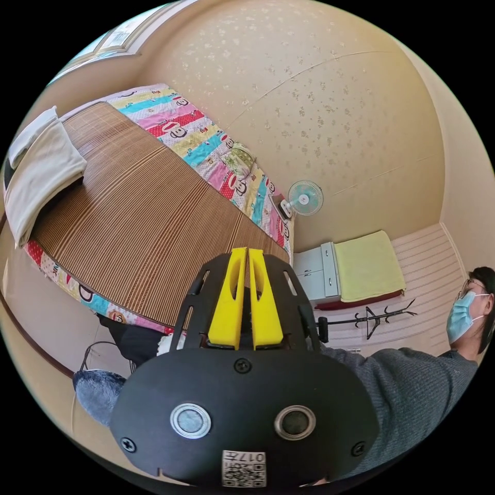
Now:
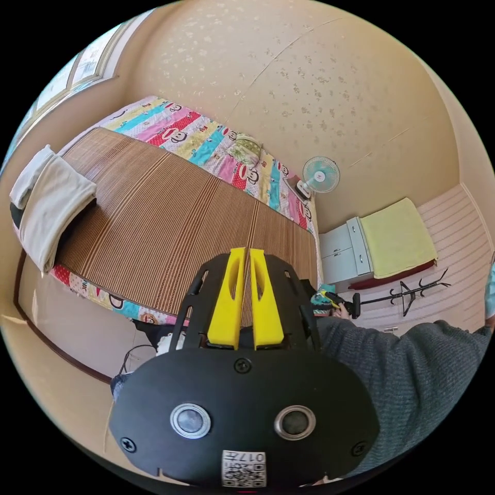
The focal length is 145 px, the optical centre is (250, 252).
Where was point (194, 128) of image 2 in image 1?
[195, 127]
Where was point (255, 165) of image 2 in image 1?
[245, 177]
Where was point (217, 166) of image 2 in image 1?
[209, 171]
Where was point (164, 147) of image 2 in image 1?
[161, 140]
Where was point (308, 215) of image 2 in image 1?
[286, 234]
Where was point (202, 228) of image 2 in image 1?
[183, 231]
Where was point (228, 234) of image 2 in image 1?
[208, 241]
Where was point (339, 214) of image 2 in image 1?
[314, 237]
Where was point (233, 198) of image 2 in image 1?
[218, 206]
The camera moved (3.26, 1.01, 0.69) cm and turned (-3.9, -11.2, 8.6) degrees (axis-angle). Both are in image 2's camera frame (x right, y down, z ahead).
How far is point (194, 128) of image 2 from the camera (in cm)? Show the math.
Same point in image 1: (195, 127)
Lens distortion: too large to triangulate
Depth ≈ 87.5 cm
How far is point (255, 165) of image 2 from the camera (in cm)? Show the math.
Same point in image 1: (245, 177)
Lens distortion: too large to triangulate
Depth ≈ 111.9 cm
